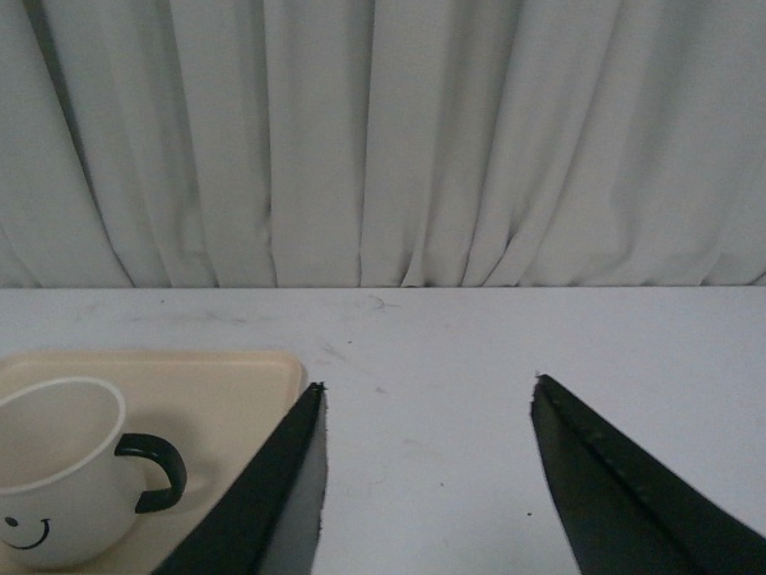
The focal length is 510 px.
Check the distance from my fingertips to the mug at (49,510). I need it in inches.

About 11.1 in

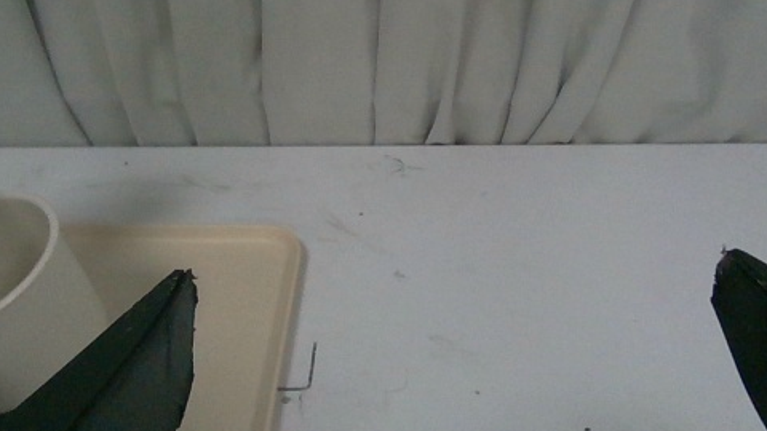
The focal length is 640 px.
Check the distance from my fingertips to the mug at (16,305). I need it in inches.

About 10.1 in

